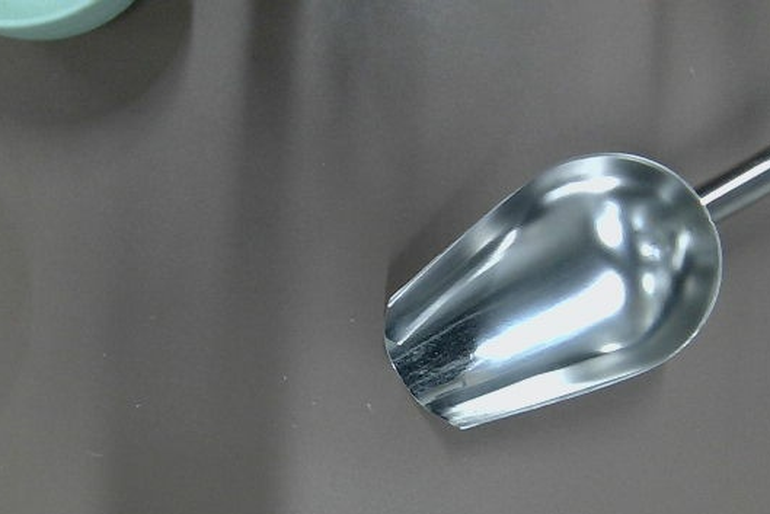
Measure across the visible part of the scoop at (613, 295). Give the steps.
Real span ≈ 9.5 cm
Edges: (565, 163), (641, 371)
Apparent span = √((641 - 565)² + (371 - 163)²) = 221 px
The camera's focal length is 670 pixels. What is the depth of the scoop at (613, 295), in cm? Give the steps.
Depth = focal length × real span / apparent span = 670 × 9.5 / 221 = 28.8 cm
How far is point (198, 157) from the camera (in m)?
0.328
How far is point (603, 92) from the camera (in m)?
0.322
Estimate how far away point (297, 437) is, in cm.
33.1
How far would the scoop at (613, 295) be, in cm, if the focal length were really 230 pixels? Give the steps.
Depth = focal length × real span / apparent span = 230 × 9.5 / 221 = 9.9 cm
